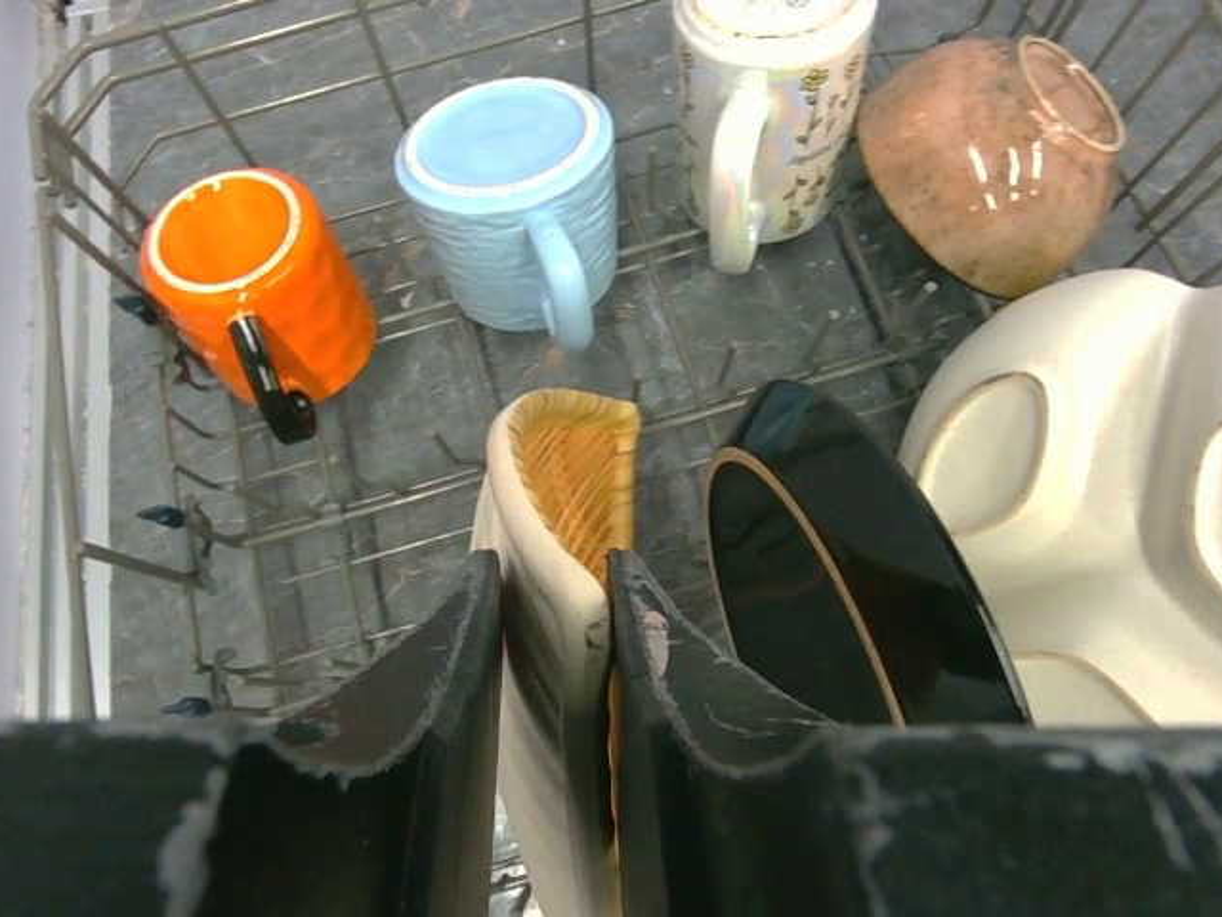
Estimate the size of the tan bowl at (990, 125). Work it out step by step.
Actual span: about 11.5 cm
Endpoints: (918, 55), (1081, 251)
Span in the image = sqrt((1081 - 918)^2 + (251 - 55)^2) = 255 px
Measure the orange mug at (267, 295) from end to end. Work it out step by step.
Actual span: about 11.3 cm
Endpoints: (189, 185), (335, 391)
Span in the image = sqrt((335 - 189)^2 + (391 - 185)^2) = 252 px
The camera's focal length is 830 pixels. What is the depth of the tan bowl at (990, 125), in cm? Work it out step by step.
Distance = focal length * actual span / span in the image = 830 * 11.5 / 255 = 37.4 cm
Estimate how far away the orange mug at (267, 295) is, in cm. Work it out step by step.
Distance = focal length * actual span / span in the image = 830 * 11.3 / 252 = 37.2 cm
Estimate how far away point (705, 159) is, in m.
0.395
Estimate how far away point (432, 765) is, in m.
0.063
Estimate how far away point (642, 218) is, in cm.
49.1
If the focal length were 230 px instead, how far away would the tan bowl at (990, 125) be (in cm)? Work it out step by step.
Distance = focal length * actual span / span in the image = 230 * 11.5 / 255 = 10.4 cm
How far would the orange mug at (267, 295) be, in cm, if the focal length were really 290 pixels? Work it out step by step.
Distance = focal length * actual span / span in the image = 290 * 11.3 / 252 = 13.0 cm
